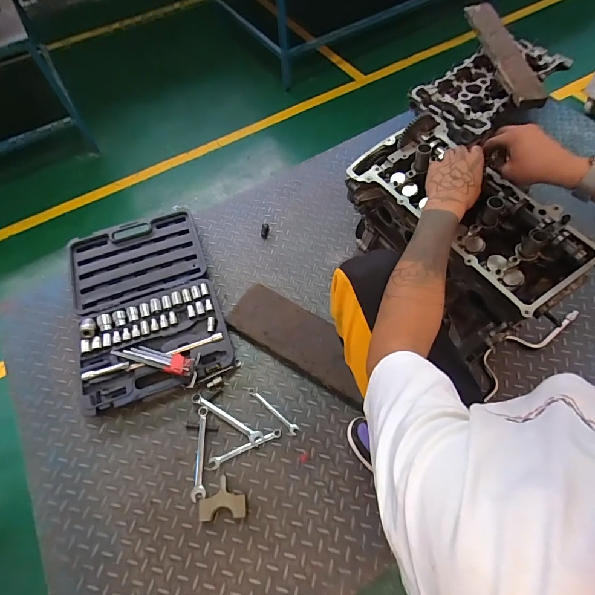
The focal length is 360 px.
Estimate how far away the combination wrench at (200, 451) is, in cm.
81.1
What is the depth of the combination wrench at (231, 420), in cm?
84.8
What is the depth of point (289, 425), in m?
0.85
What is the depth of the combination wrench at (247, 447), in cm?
81.4
